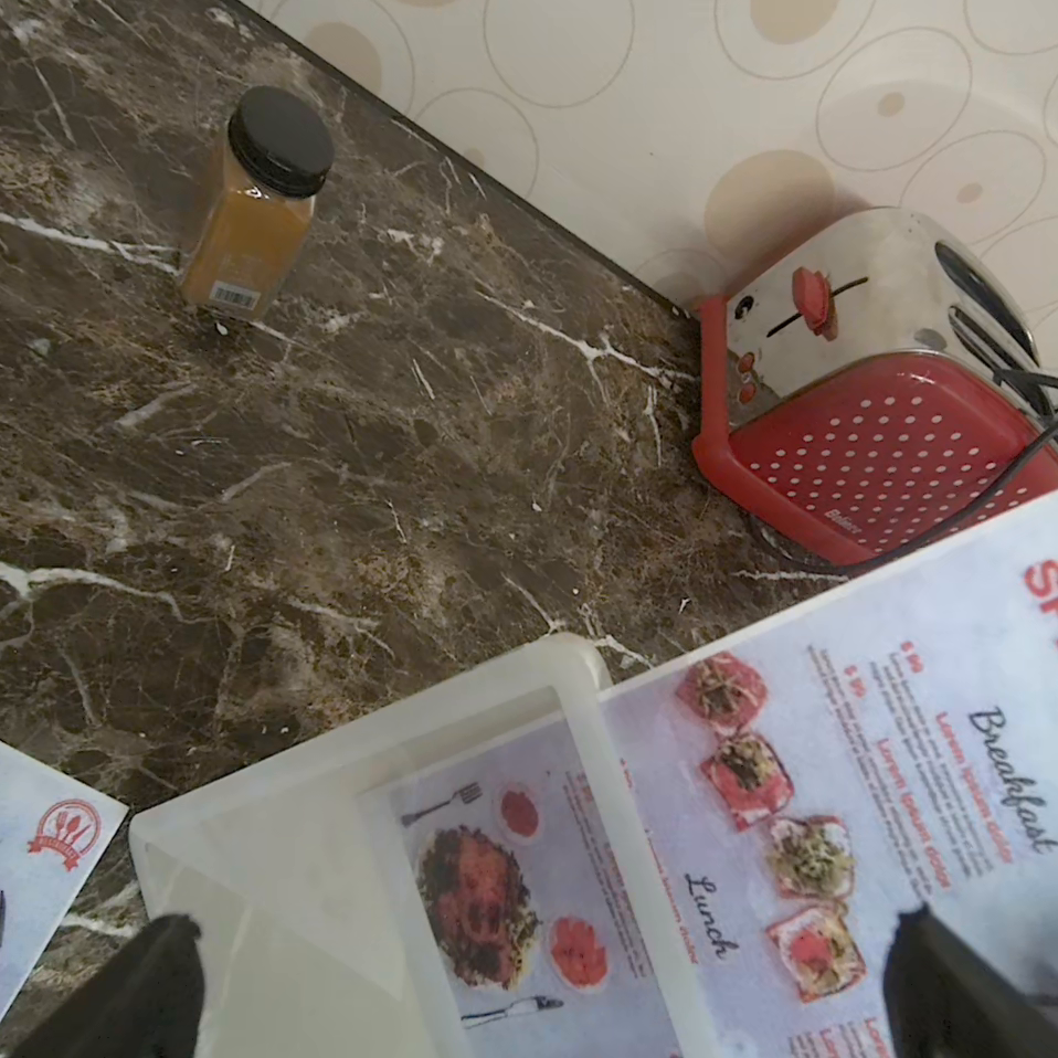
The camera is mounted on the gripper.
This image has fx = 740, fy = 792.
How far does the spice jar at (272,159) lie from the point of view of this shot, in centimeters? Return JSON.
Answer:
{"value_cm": 31}
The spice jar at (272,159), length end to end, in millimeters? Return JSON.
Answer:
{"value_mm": 104}
